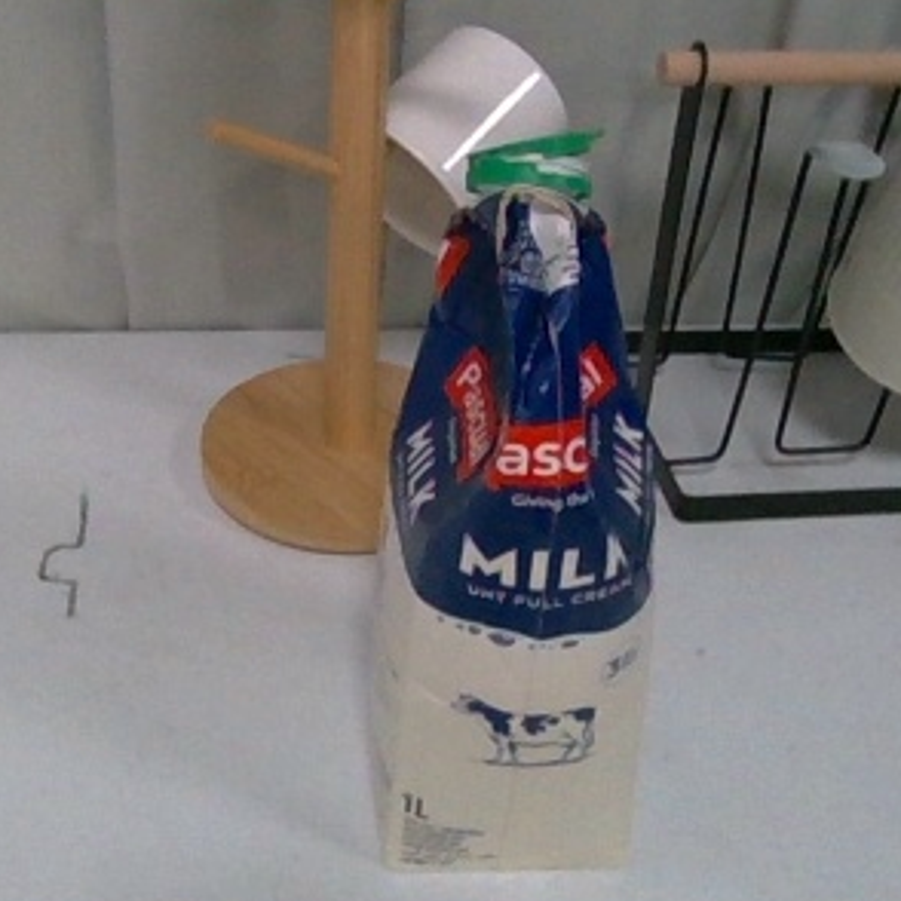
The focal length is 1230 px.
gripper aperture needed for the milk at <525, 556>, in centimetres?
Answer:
6.7 centimetres
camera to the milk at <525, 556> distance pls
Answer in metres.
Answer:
0.280 metres
